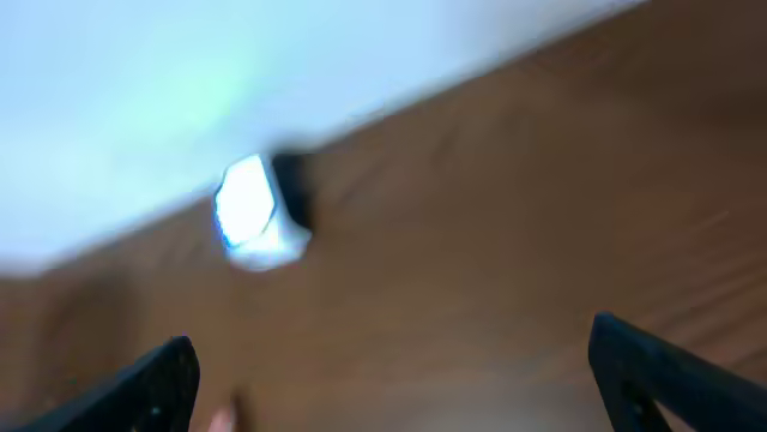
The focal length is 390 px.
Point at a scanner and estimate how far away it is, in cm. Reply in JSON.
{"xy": [258, 214], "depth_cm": 48.3}
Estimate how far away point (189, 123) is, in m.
0.473
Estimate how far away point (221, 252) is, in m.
0.614
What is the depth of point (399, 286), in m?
0.451
